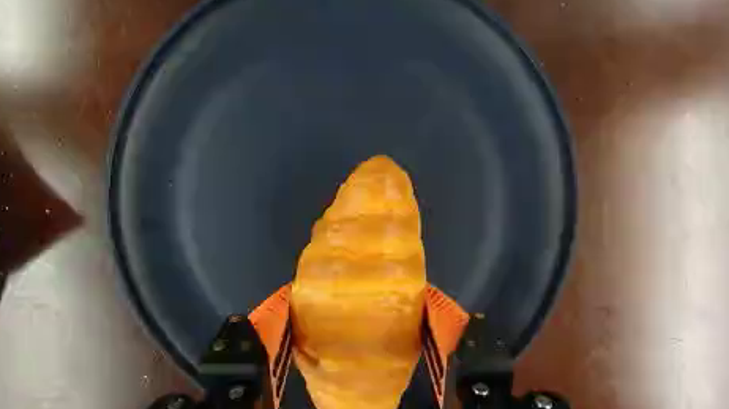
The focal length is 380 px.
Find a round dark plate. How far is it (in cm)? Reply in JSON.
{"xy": [316, 67], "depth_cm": 20.7}
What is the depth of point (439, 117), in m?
0.207
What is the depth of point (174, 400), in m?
0.123
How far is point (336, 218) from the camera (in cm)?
16.1
